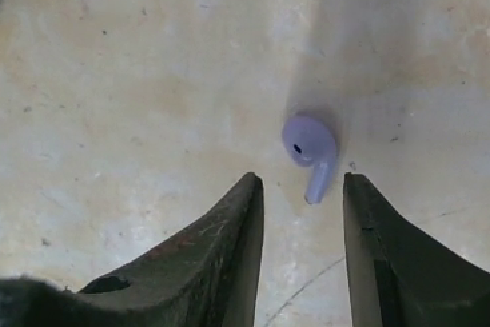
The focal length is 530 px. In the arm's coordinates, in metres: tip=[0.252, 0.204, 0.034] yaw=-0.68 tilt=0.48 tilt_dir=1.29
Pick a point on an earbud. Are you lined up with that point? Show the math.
Earbud: pixel (309, 140)
Going straight down, the gripper lands at: (318, 151)
Offset right in the picture ≈ -0.003 m
Offset up in the picture ≈ 0.004 m
Picture right, in the arm's axes = (cos(yaw), sin(yaw)) = (cos(-0.68), sin(-0.68)) = (0.778, -0.629)
Picture up, in the arm's axes = (-sin(yaw), cos(yaw)) = (0.629, 0.778)
Move = offset right × picture right + offset up × picture up = -0.003 × (0.778, -0.629) + 0.004 × (0.629, 0.778) = (0.000, 0.005) m
New position = tip + move = (0.252, 0.204) + (0.000, 0.005) = (0.252, 0.209) m
Length of the move = √(0.000² + 0.005²) = 0.005 m
Lined up (within 0.02 m)? 0.005 < 0.02, so yes
